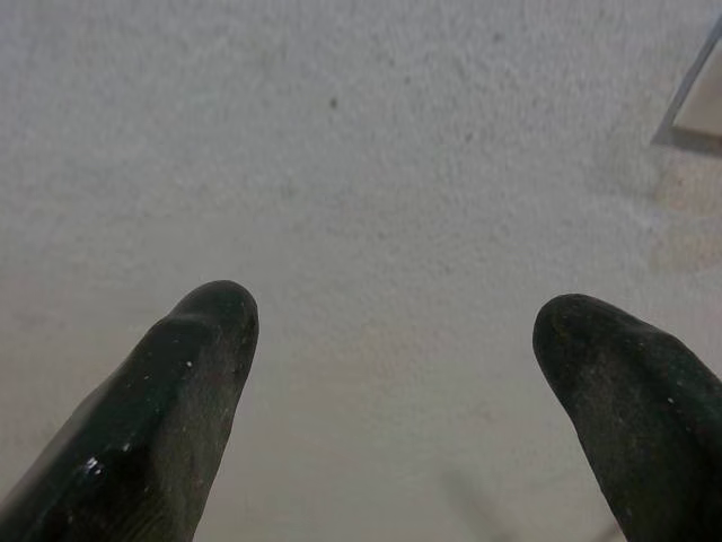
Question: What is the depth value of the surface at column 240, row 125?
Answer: 5.5 in

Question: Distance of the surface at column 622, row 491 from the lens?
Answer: 2.9 in

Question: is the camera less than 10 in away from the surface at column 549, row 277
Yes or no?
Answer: yes

